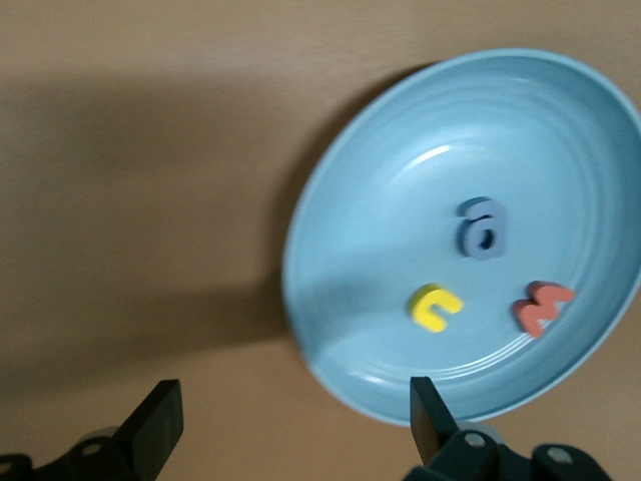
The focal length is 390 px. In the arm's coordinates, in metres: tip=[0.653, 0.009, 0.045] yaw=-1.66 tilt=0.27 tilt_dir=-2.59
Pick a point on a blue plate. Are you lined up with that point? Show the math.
Blue plate: pixel (526, 129)
Where the gripper would land: (287, 323)
Error right in the image ≈ 0.123 m
Error up in the image ≈ 0.100 m
Image right, in the arm's axes = (cos(yaw), sin(yaw)) = (cos(-1.66), sin(-1.66)) = (-0.089, -0.996)
Image up, in the arm's axes = (-sin(yaw), cos(yaw)) = (0.996, -0.089)
Move = error right × image right + error up × image up = 0.123 × (-0.089, -0.996) + 0.100 × (0.996, -0.089) = (0.089, -0.131) m
Target = tip + move = (0.653, 0.009) + (0.089, -0.131) = (0.742, -0.122) m
Distance to move = √(0.089² + (-0.131)²) = 0.158 m
Lined up (within 0.02 m)? 0.158 ≥ 0.02, so no
